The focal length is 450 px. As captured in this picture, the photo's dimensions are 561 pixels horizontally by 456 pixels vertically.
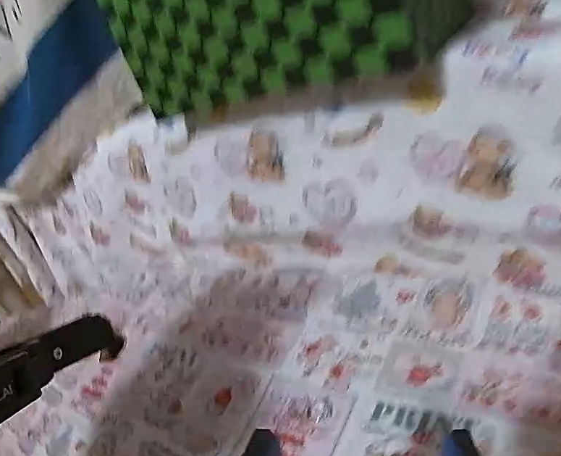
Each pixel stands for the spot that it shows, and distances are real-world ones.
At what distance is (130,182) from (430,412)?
304mm

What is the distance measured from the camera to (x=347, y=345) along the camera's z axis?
0.242 meters

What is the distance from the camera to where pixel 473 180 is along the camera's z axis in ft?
0.687

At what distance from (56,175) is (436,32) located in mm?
374

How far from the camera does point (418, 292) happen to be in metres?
0.256

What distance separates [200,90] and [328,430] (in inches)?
7.75

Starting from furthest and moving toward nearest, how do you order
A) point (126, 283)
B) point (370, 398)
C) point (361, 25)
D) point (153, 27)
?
point (126, 283) → point (153, 27) → point (370, 398) → point (361, 25)

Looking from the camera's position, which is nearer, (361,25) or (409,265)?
(361,25)

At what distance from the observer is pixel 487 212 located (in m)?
0.214

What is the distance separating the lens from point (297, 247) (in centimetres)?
31.9

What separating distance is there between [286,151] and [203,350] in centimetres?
13.7

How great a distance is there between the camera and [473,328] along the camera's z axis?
0.219 m

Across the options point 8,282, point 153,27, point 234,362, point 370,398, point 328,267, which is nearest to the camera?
point 370,398

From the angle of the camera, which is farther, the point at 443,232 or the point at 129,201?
the point at 129,201

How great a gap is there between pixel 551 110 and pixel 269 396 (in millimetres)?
206

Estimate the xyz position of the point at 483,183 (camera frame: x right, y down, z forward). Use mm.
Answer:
(100, -25, 207)

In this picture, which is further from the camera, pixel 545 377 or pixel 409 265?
pixel 409 265

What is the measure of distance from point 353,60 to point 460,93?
5.1cm

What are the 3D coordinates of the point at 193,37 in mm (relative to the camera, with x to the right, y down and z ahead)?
(-49, -103, 222)

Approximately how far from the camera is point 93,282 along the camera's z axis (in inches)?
21.48

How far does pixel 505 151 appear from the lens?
193mm

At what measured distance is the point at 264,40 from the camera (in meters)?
0.204

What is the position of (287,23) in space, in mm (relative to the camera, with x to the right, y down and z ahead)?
(-1, -96, 192)
